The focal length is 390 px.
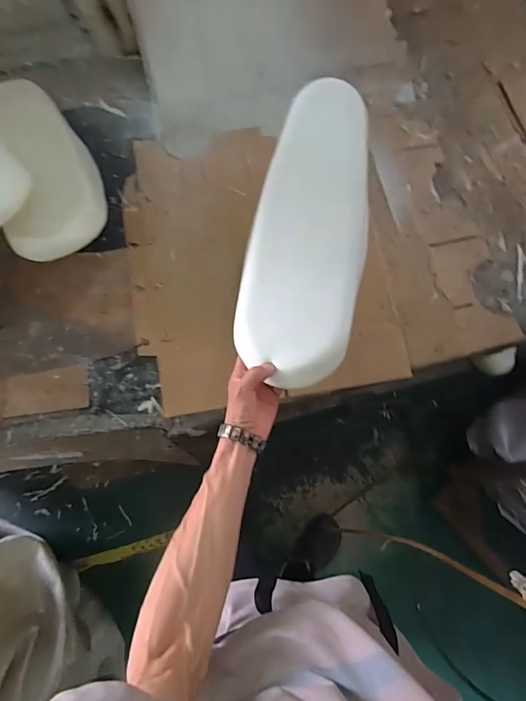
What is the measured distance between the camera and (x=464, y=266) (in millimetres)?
820

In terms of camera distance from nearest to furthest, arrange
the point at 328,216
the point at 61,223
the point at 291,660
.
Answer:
the point at 291,660, the point at 328,216, the point at 61,223

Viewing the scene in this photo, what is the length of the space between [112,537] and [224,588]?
3.708 ft

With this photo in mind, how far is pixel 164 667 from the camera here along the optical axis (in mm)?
330

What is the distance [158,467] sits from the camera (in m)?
1.42

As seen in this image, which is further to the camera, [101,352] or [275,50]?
[275,50]

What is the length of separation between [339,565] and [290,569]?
163 mm

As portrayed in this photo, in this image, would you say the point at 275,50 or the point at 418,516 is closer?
the point at 275,50

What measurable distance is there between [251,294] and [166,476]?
3.491ft

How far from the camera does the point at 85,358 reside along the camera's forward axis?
0.77 m

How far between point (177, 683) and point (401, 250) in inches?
30.34

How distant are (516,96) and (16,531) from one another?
1.88 metres

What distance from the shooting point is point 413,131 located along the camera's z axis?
2.924 ft

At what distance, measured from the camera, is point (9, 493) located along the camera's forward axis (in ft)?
4.65

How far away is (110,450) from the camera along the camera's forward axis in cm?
87.7

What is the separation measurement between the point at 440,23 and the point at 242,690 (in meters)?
1.61

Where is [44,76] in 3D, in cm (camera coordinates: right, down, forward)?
(-49.2, -61.9, 88.2)

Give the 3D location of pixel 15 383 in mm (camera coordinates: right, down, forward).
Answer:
(-474, 62, 748)

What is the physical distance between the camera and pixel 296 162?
0.57m

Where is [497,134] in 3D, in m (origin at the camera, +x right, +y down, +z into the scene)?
(0.572, -0.528, 0.954)

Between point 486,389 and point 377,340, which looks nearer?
point 377,340

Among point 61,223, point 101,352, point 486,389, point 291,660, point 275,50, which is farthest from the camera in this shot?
point 486,389

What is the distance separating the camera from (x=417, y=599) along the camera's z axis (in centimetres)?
110.7
